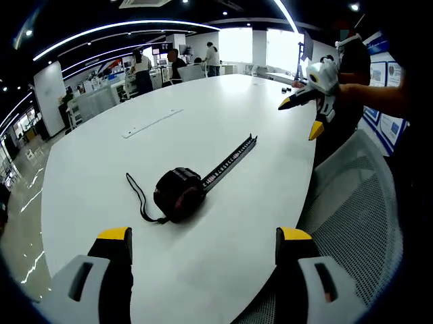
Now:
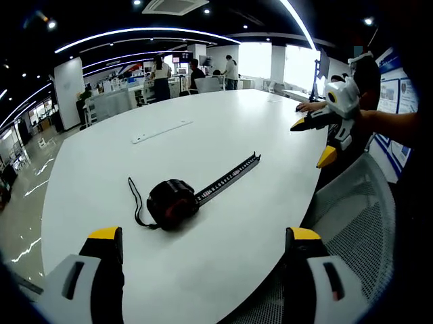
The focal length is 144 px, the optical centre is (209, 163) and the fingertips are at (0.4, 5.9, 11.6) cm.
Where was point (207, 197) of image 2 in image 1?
[212, 183]
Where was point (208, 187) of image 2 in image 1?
[211, 172]
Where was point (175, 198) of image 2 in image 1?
[185, 187]
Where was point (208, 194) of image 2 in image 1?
[213, 180]
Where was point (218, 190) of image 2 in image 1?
[221, 175]
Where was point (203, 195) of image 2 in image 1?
[207, 181]
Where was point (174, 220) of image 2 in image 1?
[184, 210]
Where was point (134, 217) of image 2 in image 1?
[140, 213]
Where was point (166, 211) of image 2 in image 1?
[176, 202]
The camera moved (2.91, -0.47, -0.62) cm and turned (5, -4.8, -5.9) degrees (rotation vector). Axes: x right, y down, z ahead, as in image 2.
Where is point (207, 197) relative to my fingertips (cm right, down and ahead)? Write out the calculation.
In image 1: (212, 183)
Lens distortion: small
Corrected for the turn = (212, 183) rotated by (-5, 4.8, 5.9) degrees = (221, 197)
Shift in x = 221 - 207 = 14 px
Pixels from centre = 221 - 209 = 12 px
Depth = (focal length · move right - pixels from centre · move ahead) / shift = (144 · 2.91 - 12 · (-0.62)) / 14 = (419.04 - (-7.44)) / 14 = 426.48 / 14 = 30.5 cm
Right of the camera ≈ -0.6 cm
Down from the camera ≈ 7.3 cm
Offset = (right, down, depth) - fingertips = (-0.6, 7.3, 30.5) - (0.4, 5.9, 11.6) = (-1.0, 1.4, 18.9) cm
Between the fingers? no
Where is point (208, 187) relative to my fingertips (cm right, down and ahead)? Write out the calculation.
In image 1: (211, 172)
Lens distortion: small
Corrected for the turn = (211, 172) rotated by (-5, 4.8, 5.9) degrees = (222, 186)
Shift in x = 222 - 208 = 14 px
Pixels from centre = 222 - 209 = 13 px
Depth = (focal length · move right - pixels from centre · move ahead) / shift = (144 · 2.91 - 13 · (-0.62)) / 14 = (419.04 - (-8.06)) / 14 = 427.1 / 14 = 30.5 cm
Right of the camera ≈ -0.4 cm
Down from the camera ≈ 5.1 cm
Offset = (right, down, depth) - fingertips = (-0.4, 5.1, 30.5) - (0.4, 5.9, 11.6) = (-0.8, -0.8, 18.9) cm
Between the fingers? no
